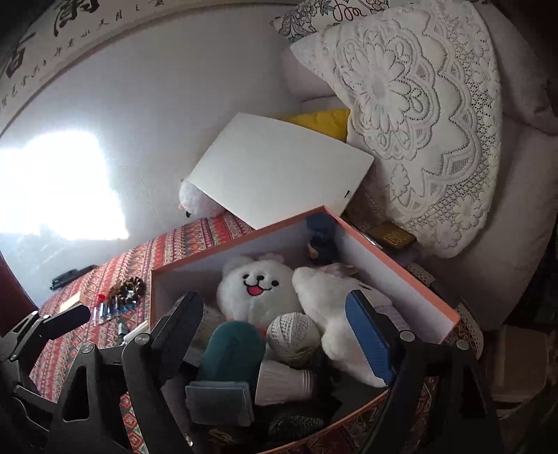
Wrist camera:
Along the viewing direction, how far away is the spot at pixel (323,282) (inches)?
About 10.2 in from the camera.
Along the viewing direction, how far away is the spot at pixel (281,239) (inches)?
About 15.1 in from the camera.
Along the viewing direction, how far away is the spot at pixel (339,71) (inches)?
About 15.1 in from the camera.
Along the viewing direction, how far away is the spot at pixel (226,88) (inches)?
About 24.7 in from the camera.
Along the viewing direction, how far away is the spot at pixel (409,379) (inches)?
About 1.9 in from the camera.
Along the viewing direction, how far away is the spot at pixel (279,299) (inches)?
About 11.1 in from the camera.
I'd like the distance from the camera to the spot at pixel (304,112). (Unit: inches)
About 29.2 in.
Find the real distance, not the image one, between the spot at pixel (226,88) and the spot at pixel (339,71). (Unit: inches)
I'd say 17.2 in.
